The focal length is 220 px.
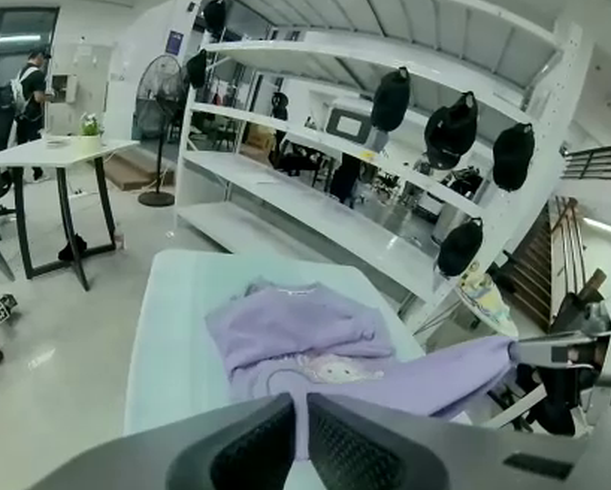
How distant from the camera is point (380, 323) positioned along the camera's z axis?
535mm

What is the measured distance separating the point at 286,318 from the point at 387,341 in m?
0.26

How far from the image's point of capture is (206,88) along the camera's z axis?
4482 mm

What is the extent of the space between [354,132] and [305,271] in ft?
2.88

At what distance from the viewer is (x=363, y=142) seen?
44.86 inches

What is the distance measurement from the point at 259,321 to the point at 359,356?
20.7 centimetres

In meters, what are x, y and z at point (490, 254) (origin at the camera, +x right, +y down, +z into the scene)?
(1.043, 0.016, 1.080)

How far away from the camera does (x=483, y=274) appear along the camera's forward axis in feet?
3.24

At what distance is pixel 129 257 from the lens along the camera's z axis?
1.30 meters

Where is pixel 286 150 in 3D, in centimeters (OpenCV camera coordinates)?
(-20.4, -104.6, 242.9)

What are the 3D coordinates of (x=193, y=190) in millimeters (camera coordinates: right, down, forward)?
(-1313, -682, 2511)

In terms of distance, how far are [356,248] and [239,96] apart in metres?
6.04

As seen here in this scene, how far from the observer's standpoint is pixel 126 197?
2.01 metres

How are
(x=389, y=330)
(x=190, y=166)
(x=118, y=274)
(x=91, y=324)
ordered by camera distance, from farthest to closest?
1. (x=190, y=166)
2. (x=118, y=274)
3. (x=91, y=324)
4. (x=389, y=330)

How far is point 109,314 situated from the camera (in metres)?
0.90

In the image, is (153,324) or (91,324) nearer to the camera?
(153,324)

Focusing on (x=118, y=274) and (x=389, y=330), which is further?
(x=118, y=274)

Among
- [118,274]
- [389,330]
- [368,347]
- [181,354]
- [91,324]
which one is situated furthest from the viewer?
[118,274]

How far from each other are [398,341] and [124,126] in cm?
463.6

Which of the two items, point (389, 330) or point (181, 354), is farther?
point (389, 330)

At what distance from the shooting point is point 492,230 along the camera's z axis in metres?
0.77

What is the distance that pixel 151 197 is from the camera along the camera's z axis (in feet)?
6.93

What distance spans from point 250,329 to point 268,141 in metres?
6.20
